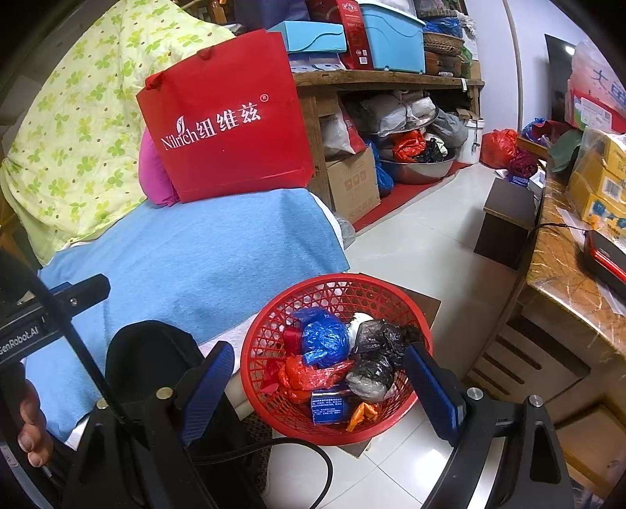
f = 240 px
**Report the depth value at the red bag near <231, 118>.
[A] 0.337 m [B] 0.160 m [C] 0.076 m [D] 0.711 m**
[A] 0.337 m

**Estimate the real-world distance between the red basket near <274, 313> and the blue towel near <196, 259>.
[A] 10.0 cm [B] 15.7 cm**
[B] 15.7 cm

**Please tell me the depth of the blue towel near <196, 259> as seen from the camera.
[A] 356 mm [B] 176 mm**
[A] 356 mm

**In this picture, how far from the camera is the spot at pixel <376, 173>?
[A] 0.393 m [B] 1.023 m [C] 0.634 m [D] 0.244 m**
[B] 1.023 m

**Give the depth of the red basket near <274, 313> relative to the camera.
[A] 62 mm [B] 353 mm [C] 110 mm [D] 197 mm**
[B] 353 mm

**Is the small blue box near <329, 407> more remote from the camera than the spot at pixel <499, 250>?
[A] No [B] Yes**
[A] No

